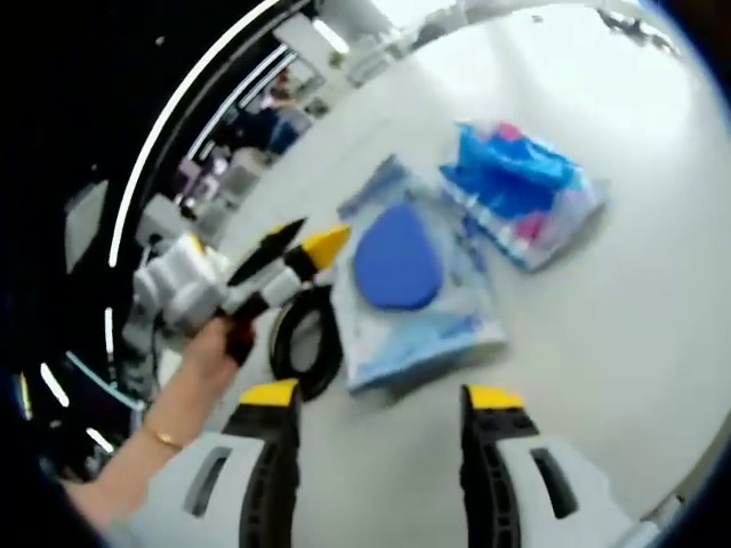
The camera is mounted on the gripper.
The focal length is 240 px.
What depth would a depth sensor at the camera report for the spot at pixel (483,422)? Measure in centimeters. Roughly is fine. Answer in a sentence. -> The distance between the lens and the spot at pixel (483,422) is 7 cm.
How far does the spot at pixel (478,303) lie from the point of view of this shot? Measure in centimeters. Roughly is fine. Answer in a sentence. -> The depth of the spot at pixel (478,303) is 14 cm.
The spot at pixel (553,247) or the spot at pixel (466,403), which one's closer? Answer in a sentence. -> Depth-wise, of the spot at pixel (466,403) and the spot at pixel (553,247), the nearer is the spot at pixel (466,403).
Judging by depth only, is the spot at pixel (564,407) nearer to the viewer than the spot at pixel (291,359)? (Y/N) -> Y
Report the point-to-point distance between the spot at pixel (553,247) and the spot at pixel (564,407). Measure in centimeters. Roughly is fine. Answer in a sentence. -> The segment joining the spot at pixel (553,247) and the spot at pixel (564,407) has a length of 10 cm.
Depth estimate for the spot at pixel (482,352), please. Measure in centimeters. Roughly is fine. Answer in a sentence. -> In this image, the depth of the spot at pixel (482,352) is roughly 13 cm.
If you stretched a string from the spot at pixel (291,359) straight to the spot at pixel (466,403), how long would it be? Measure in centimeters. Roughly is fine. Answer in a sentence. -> The straight-line distance between the spot at pixel (291,359) and the spot at pixel (466,403) is 20 cm.
